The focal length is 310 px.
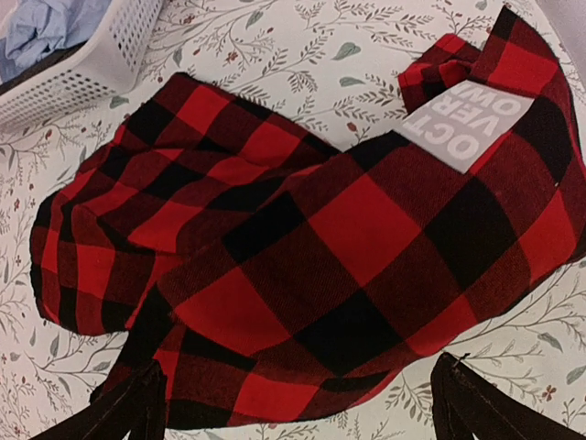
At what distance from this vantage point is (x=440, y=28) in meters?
0.262

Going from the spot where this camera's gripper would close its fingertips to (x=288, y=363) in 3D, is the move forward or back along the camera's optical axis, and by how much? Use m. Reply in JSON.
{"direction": "forward", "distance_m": 0.044}

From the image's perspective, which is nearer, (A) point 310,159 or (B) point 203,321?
(B) point 203,321

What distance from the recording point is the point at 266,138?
0.821 feet

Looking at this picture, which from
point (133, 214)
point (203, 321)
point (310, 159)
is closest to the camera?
point (203, 321)

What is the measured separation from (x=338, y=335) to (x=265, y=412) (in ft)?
0.233

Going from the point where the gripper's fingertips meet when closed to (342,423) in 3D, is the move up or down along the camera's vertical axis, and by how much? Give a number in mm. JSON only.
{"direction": "down", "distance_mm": 101}

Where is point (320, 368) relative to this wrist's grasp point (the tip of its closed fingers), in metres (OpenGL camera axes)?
(0.011, -0.019, -0.044)

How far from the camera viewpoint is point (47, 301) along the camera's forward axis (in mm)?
232

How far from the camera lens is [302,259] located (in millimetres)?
136

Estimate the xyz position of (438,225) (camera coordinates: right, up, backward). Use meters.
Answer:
(0.061, -0.003, -0.124)

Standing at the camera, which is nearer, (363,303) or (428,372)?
(363,303)

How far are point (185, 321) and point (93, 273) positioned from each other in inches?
5.45

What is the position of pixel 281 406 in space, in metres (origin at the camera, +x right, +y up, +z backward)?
(-0.007, -0.105, -0.153)

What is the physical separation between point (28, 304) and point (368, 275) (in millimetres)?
379

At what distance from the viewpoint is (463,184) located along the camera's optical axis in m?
0.123

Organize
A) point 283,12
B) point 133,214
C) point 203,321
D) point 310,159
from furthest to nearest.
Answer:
point 283,12 > point 310,159 > point 133,214 > point 203,321

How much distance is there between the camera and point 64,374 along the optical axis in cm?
24.0

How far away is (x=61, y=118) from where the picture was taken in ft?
1.050

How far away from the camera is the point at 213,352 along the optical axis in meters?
0.138

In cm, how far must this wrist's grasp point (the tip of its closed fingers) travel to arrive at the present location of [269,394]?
7.2

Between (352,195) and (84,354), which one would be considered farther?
(84,354)

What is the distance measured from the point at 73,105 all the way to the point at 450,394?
0.425 metres

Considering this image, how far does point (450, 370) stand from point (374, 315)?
5.4cm

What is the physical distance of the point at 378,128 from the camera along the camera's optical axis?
9.68 inches

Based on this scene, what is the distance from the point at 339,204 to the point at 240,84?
0.199 m

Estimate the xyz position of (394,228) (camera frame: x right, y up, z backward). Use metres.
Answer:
(0.043, -0.004, -0.130)
